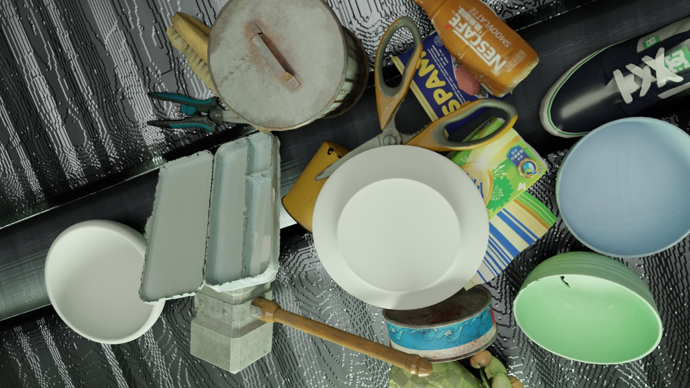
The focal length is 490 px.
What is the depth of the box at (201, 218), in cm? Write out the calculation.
Edge pixels: (221, 144), (221, 292)
Real size: about 18.3 cm
Size in pixels = 292 - 144 = 148 px
Distance from the camera = focal length * real size / size in pixels = 490 * 18.3 / 148 = 60.6 cm
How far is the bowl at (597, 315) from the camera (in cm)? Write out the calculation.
Edge pixels: (513, 313), (659, 314)
Real size: about 16.9 cm
Size in pixels = sqrt((659 - 513)^2 + (314 - 313)^2) = 146 px
Distance from the camera = focal length * real size / size in pixels = 490 * 16.9 / 146 = 56.7 cm
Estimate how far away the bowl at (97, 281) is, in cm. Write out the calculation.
Edge pixels: (104, 219), (104, 343)
Real size: about 17.5 cm
Size in pixels = 343 - 219 = 124 px
Distance from the camera = focal length * real size / size in pixels = 490 * 17.5 / 124 = 69.2 cm
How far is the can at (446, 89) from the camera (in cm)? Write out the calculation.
Edge pixels: (408, 49), (472, 119)
Real size: about 11.0 cm
Size in pixels = sqrt((472 - 408)^2 + (119 - 49)^2) = 95 px
Distance from the camera = focal length * real size / size in pixels = 490 * 11.0 / 95 = 56.7 cm
